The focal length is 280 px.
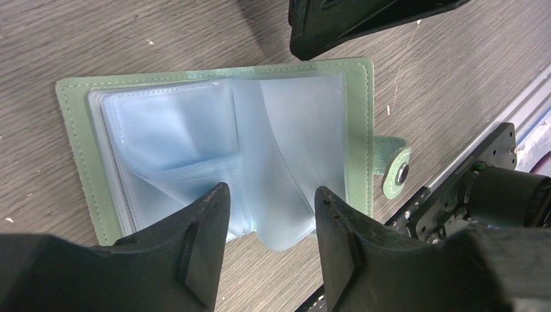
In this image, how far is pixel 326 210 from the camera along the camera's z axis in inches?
4.46

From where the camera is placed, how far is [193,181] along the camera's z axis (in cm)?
14.1

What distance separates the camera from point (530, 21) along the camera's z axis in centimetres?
33.1

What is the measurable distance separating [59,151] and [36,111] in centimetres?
1.9

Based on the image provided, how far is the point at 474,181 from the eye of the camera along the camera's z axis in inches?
11.56

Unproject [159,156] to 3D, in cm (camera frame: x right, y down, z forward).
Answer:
(-5.6, 0.0, 13.4)

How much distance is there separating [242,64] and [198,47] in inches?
1.06

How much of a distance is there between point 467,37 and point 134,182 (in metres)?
0.321

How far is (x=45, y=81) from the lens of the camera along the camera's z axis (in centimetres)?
12.3

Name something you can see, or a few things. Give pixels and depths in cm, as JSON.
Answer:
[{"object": "card holder", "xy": [227, 143], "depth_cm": 15.1}]

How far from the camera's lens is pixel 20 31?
11.6 cm

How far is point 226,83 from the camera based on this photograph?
146 millimetres

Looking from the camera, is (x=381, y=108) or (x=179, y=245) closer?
(x=179, y=245)

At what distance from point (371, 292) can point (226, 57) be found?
0.140 metres

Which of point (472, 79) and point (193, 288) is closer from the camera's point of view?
point (193, 288)

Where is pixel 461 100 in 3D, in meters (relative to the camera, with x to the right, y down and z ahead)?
(0.192, -0.060, 0.288)

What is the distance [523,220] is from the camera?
255 mm

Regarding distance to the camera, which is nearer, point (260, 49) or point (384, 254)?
point (384, 254)
